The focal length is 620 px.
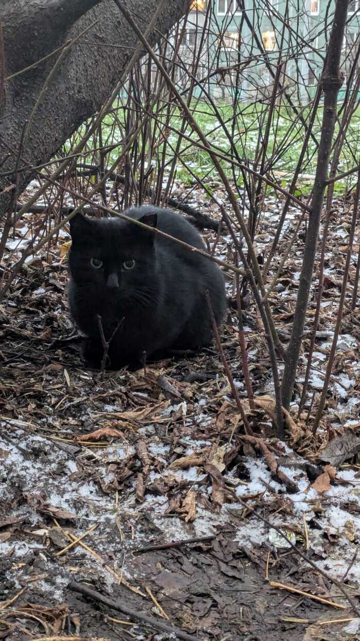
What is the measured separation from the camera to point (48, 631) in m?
1.65

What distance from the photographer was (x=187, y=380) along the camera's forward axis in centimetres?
316

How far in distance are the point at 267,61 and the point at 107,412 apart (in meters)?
1.85

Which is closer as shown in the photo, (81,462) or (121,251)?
(81,462)

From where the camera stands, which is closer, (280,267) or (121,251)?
(280,267)

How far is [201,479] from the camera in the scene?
234 centimetres

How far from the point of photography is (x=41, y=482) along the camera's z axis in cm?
227

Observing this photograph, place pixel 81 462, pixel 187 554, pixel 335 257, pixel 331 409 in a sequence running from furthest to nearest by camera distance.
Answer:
pixel 335 257 → pixel 331 409 → pixel 81 462 → pixel 187 554

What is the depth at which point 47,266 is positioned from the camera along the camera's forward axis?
4691mm

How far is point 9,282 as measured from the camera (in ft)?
8.50

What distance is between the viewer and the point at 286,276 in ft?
15.6

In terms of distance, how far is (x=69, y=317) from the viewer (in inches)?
151

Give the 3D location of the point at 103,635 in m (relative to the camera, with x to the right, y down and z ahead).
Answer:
(-0.21, 0.85, 1.67)

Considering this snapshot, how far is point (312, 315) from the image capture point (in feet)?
13.2

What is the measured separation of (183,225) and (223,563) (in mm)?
2283

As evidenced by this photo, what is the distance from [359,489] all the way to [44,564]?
1.15m

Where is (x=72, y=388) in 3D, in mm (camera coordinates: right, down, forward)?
(-515, 325, 2973)

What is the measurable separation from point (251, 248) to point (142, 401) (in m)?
1.05

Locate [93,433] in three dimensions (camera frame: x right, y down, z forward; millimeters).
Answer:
(-355, 463, 2551)

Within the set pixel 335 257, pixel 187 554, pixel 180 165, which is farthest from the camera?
pixel 180 165

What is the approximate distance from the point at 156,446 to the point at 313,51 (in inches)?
78.7

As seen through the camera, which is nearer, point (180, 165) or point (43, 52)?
point (43, 52)

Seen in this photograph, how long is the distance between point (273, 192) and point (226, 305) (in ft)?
10.3
